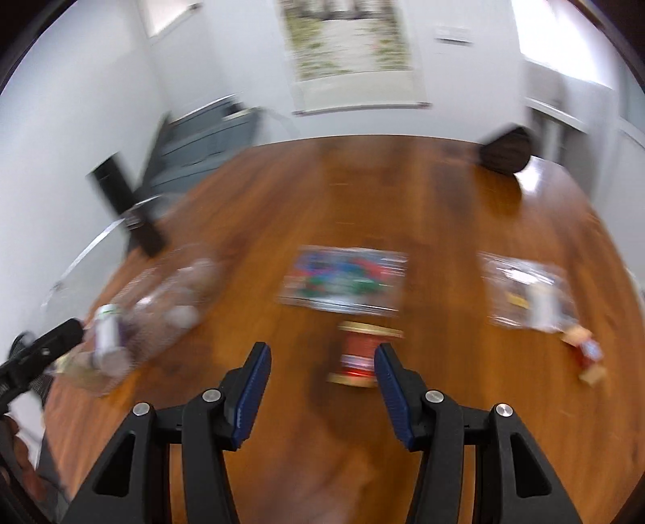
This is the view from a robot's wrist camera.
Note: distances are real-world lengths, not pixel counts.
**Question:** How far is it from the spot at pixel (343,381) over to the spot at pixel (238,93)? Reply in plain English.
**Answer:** 1.816 m

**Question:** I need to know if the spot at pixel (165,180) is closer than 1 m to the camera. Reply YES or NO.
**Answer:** NO

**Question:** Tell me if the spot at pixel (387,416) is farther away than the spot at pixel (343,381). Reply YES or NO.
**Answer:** NO

